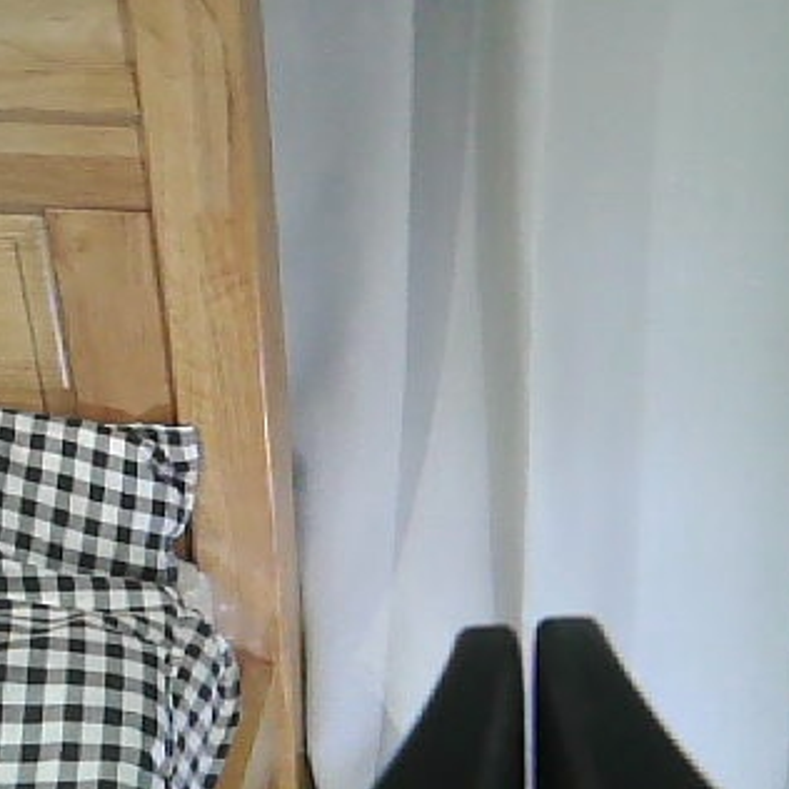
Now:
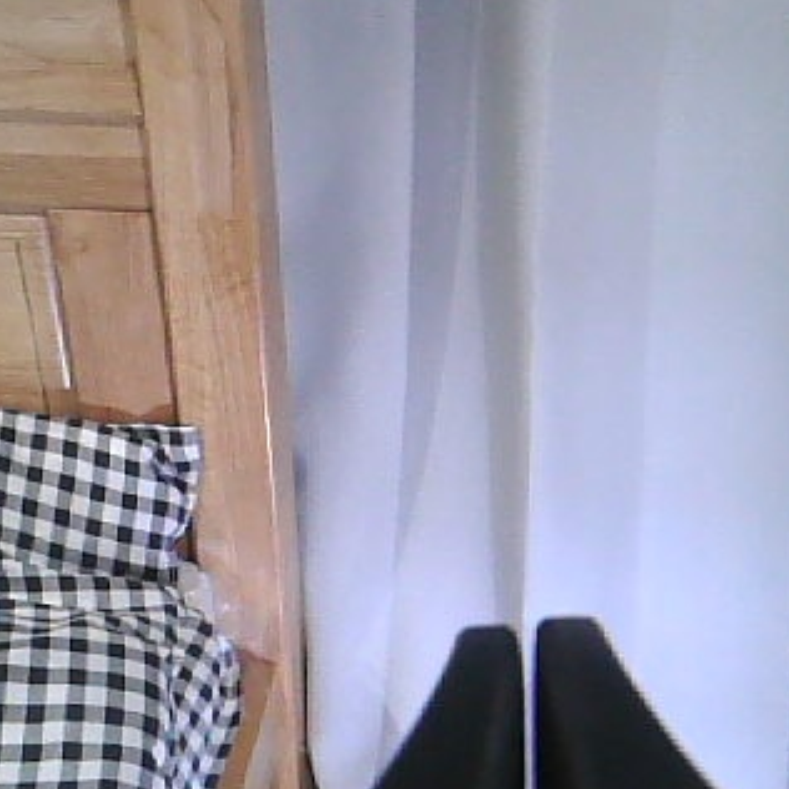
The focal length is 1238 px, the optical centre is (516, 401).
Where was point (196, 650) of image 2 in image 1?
[194, 650]
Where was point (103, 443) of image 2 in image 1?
[102, 442]
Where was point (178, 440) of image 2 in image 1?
[176, 440]
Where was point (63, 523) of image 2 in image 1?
[62, 523]
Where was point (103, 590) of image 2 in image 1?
[102, 590]
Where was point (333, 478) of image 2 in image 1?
[332, 477]
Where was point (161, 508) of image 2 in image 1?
[159, 508]
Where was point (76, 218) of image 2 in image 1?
[74, 217]
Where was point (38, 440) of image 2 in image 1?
[37, 440]
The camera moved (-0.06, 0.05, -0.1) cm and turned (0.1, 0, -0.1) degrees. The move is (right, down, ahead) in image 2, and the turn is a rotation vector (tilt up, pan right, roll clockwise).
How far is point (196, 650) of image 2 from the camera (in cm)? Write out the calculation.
In image 1: (194, 650)
Lens distortion: small
With the camera's turn undone = (194, 650) rotated by (-0.1, 0, 0.1) degrees = (193, 652)
Shift in x = 193 - 196 = -3 px, too small to triangulate
Estimated depth ~ 78.4 cm
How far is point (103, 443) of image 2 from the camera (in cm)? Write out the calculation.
In image 1: (102, 442)
Lens distortion: small
With the camera's turn undone = (102, 442) rotated by (-0.1, 0, 0.1) degrees = (102, 443)
Shift in x = 102 - 103 = -1 px, too small to triangulate
Estimated depth ~ 80.3 cm
